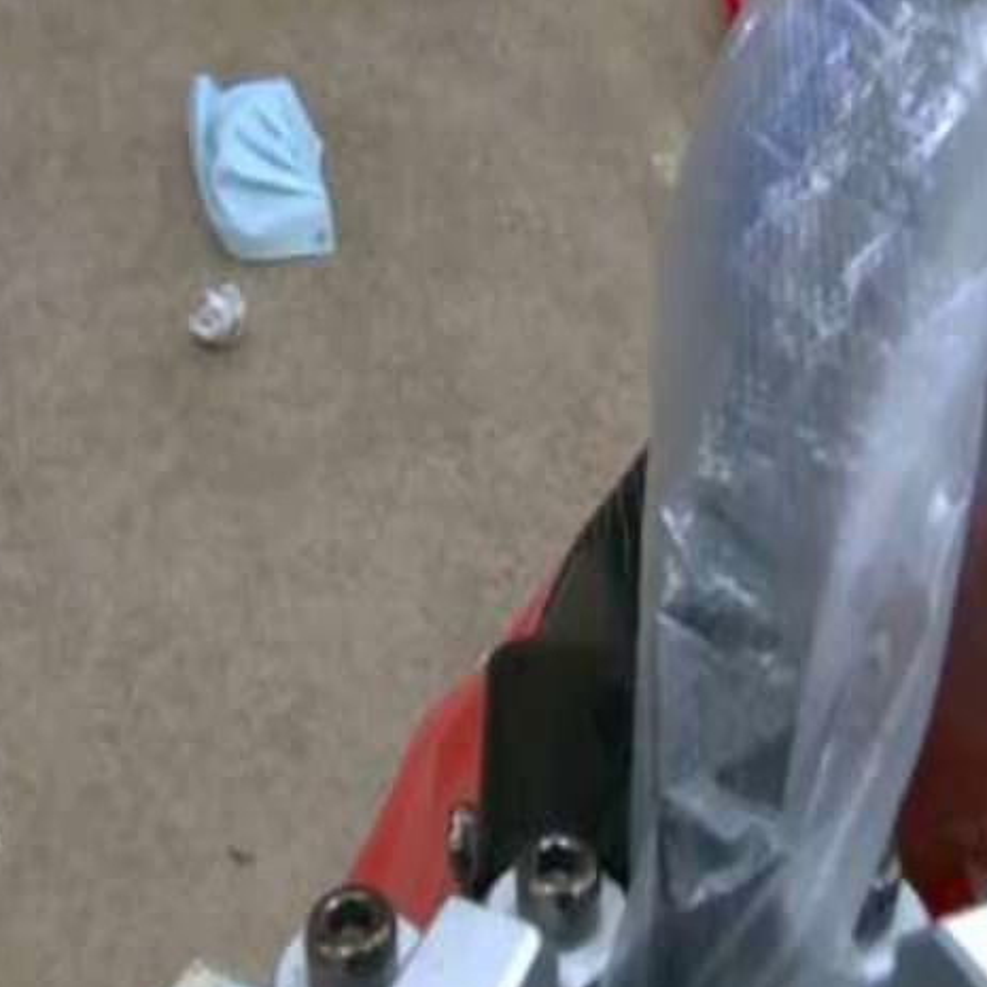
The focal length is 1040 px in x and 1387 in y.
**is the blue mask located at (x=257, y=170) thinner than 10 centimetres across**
yes

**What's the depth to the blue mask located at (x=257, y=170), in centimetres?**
64.4

